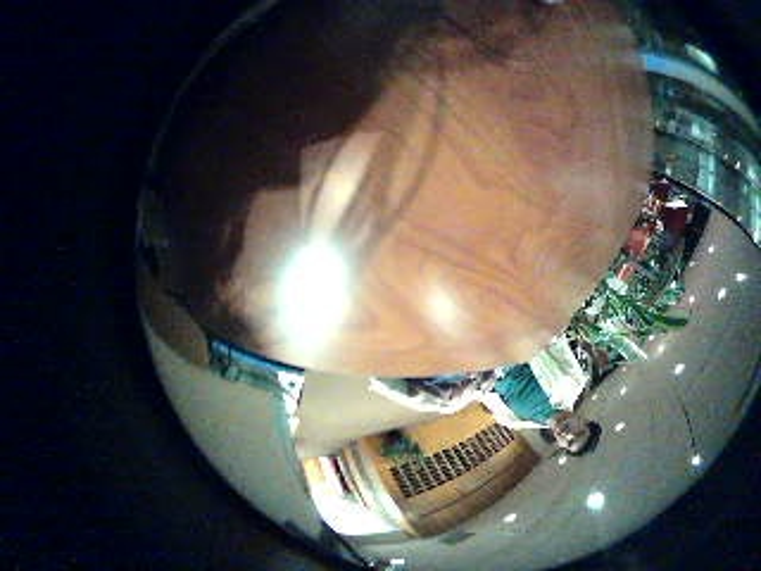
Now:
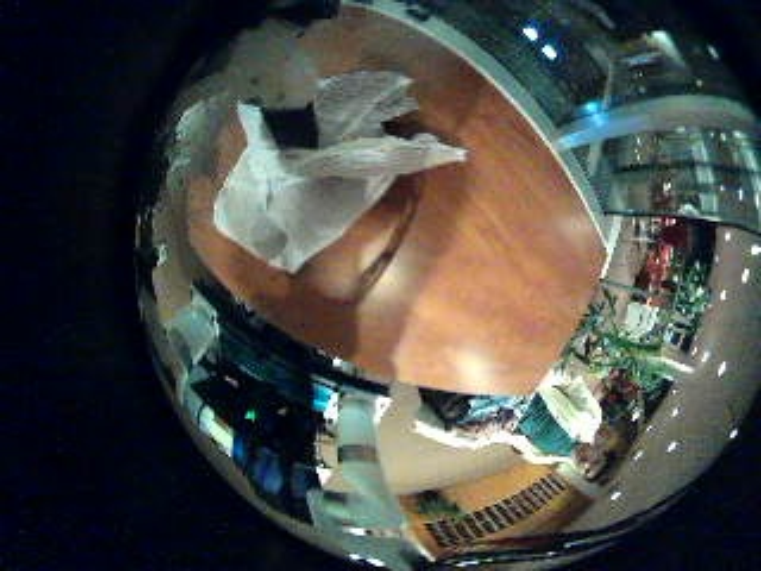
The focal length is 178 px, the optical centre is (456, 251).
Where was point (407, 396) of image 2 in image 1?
hidden
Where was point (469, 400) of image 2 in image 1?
hidden
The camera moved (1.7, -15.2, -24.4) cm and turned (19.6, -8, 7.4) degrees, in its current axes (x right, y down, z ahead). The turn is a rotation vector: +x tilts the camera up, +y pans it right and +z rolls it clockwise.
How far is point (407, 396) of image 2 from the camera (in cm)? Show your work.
Match in image 1: hidden, so can't triangulate
Depth: about 112.2 cm
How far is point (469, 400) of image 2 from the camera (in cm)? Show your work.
Match in image 1: hidden, so can't triangulate
Depth: about 62.5 cm
